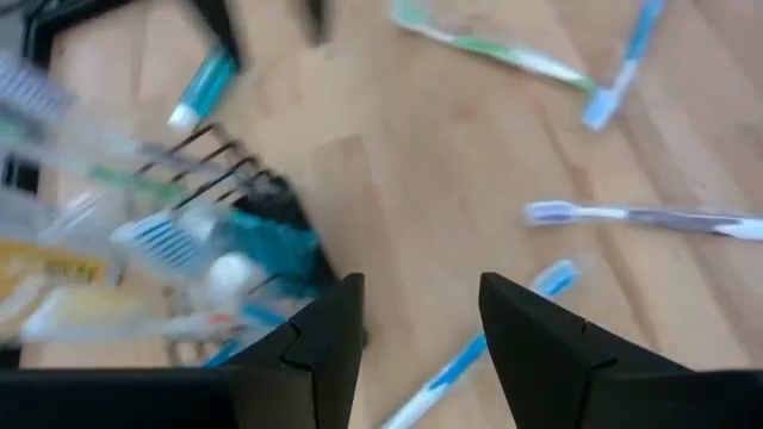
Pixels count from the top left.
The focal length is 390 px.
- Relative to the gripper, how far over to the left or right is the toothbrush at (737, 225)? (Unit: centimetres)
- 20.8 centimetres right
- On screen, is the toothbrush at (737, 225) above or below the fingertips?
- above
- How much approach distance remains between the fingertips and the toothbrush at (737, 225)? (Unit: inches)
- 5.0 inches
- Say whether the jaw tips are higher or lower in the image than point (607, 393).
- higher
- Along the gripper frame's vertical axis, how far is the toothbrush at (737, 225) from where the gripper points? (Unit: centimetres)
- 3.0 centimetres down
